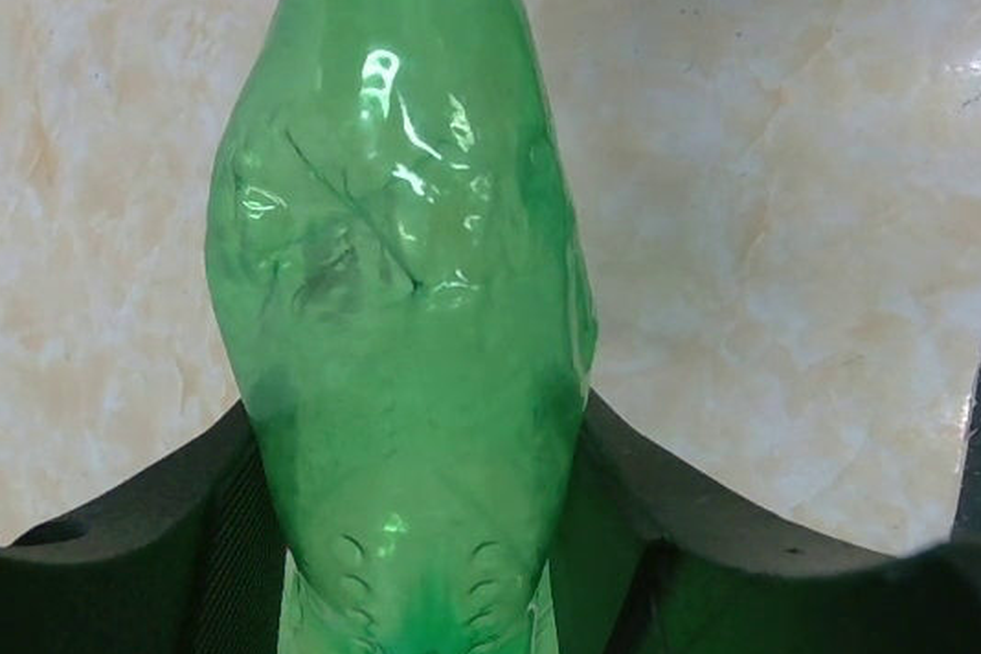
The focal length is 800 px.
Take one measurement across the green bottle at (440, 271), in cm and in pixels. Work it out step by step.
Real span ≈ 4.9 cm
Edge pixels: (215, 309), (579, 248)
Span in the image = sqrt((579 - 215)^2 + (309 - 248)^2) = 369 px
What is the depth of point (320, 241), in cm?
9.5
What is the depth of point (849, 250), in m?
0.24
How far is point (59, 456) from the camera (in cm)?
42.3
